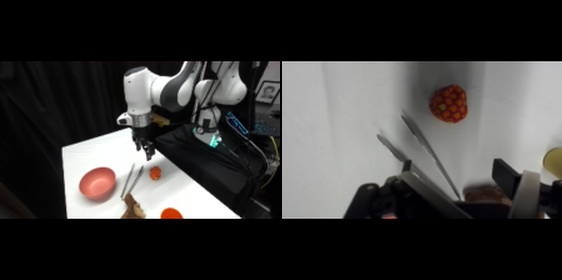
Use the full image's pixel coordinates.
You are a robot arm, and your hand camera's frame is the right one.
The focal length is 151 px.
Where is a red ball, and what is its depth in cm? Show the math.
Position in the image: (448, 104)
Endpoints: (430, 104), (466, 104)
Size in pixels = 466 − 430 = 36 px
Real size ≈ 6.1 cm
Distance = focal length × real size ÷ size in pixels = 151 × 6.1 ÷ 36 = 25.6 cm
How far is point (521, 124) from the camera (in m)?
0.31
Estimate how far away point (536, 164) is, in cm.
33.3
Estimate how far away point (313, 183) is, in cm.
32.9
